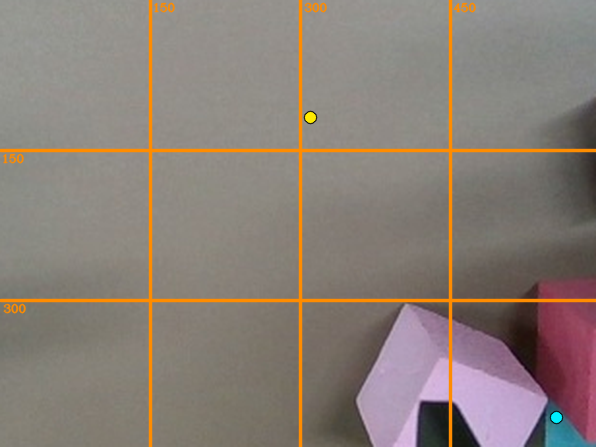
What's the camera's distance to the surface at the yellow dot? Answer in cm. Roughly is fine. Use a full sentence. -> The camera sees the surface at the yellow dot at a depth of 37 cm.
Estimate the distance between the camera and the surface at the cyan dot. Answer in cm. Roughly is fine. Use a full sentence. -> From where the picture was taken, the surface at the cyan dot is about 43 cm away.
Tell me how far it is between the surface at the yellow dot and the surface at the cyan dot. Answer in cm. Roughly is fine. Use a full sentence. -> The 3D distance between the surface at the yellow dot and the surface at the cyan dot comes to 21 cm.
